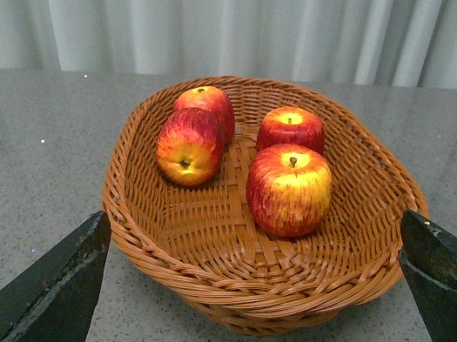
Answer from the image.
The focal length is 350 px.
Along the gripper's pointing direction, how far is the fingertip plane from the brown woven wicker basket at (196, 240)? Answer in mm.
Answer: 124
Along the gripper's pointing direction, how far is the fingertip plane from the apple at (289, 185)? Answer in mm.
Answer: 127
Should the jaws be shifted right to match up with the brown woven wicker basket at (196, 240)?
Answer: No
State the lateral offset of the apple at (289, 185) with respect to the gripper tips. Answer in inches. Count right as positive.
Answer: 1.7
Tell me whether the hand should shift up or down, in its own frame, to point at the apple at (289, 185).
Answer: down
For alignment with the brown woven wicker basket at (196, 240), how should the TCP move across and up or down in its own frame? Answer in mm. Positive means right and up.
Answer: (-26, -136)
